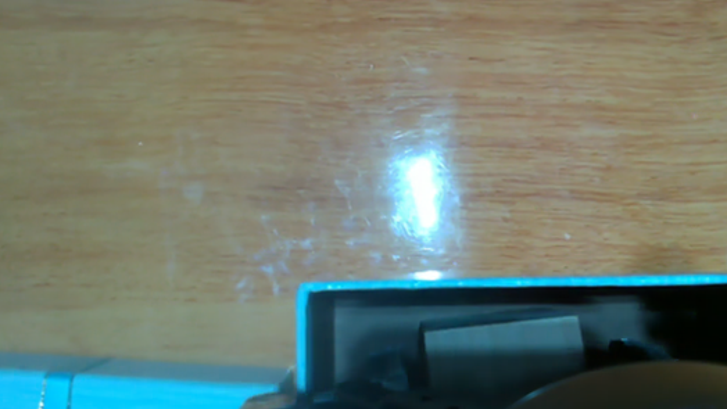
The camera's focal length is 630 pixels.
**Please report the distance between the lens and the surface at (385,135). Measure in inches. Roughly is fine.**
10 inches.

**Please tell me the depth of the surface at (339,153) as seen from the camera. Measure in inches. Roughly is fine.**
10 inches.

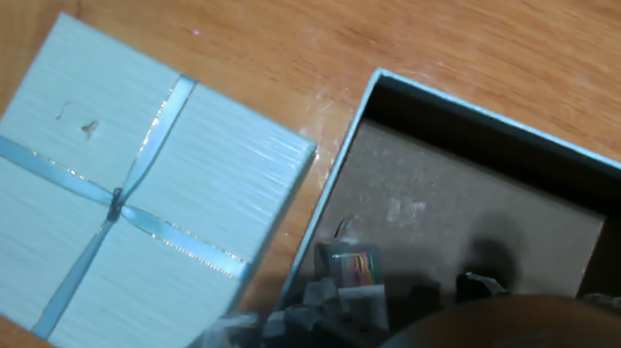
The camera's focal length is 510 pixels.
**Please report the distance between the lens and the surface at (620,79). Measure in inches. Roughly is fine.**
11 inches.

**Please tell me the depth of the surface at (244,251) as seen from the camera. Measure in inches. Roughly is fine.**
10 inches.

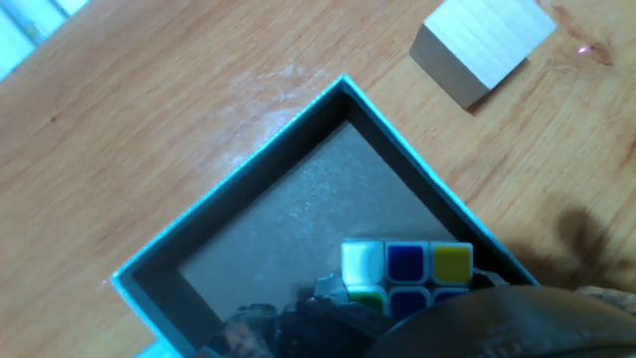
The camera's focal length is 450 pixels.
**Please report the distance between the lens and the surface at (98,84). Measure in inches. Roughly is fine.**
11 inches.

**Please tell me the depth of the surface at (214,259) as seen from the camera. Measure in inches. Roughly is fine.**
11 inches.

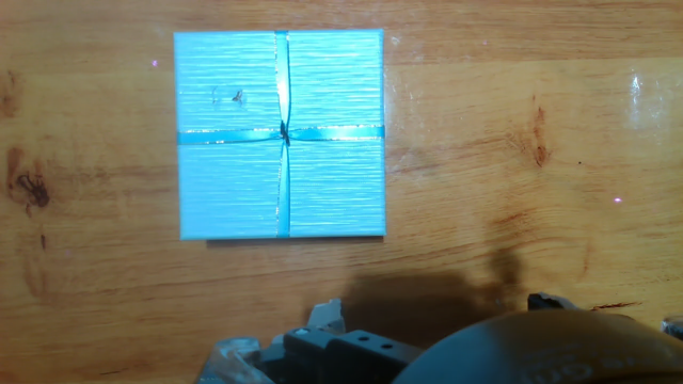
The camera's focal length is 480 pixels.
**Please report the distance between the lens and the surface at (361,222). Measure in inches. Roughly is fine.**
14 inches.

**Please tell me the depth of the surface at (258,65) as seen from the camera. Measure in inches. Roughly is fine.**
14 inches.

